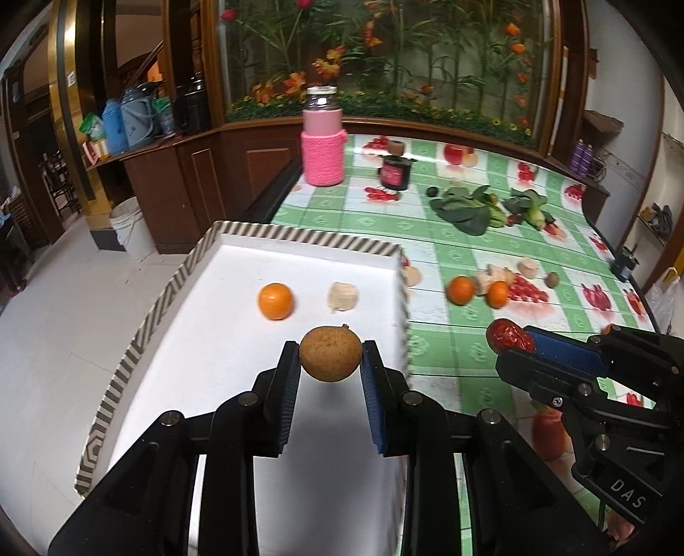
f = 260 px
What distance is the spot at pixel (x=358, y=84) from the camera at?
102.0 cm.
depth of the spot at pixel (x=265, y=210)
39.6 cm.
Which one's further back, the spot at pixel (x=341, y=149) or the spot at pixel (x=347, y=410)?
The spot at pixel (x=341, y=149).
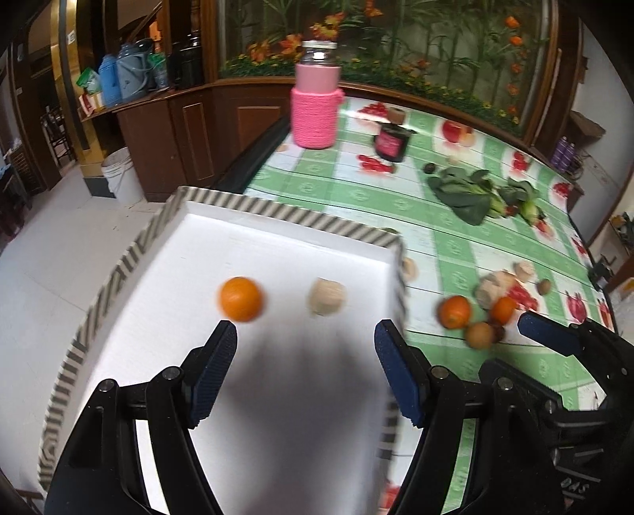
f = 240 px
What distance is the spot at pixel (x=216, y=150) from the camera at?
128.2 cm.
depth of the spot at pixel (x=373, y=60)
85.7 cm.
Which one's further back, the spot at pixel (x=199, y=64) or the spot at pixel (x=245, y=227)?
The spot at pixel (x=199, y=64).
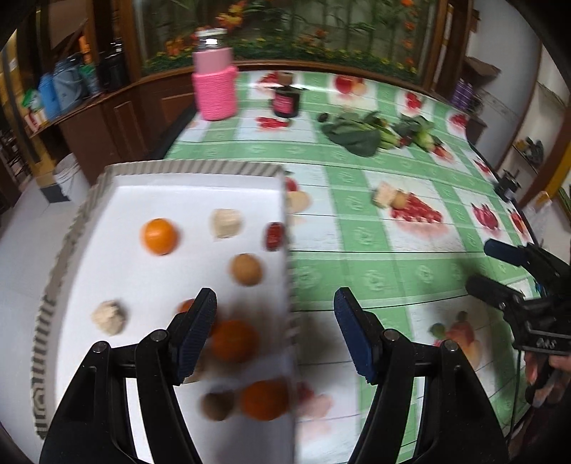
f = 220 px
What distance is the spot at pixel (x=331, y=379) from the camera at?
13.9 cm.
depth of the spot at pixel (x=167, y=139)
32.2 cm.
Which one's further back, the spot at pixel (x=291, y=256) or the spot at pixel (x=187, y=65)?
The spot at pixel (x=187, y=65).
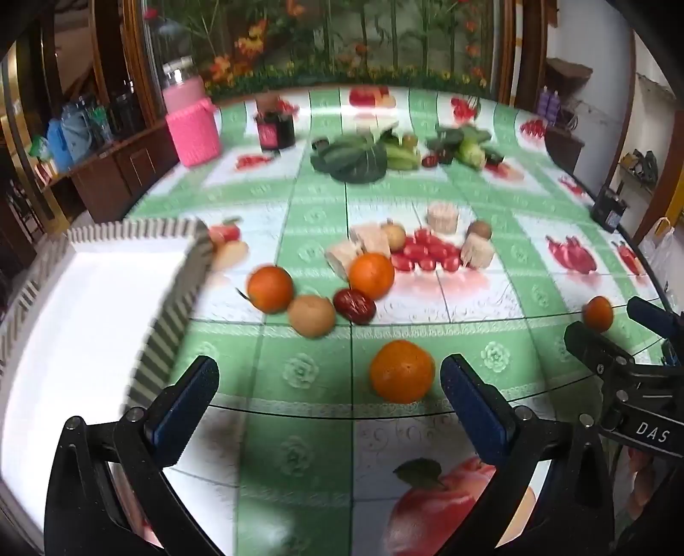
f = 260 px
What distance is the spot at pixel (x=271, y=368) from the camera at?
14.6 cm.
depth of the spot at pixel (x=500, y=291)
17.5 cm.
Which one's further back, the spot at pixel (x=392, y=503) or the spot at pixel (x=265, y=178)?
The spot at pixel (x=265, y=178).
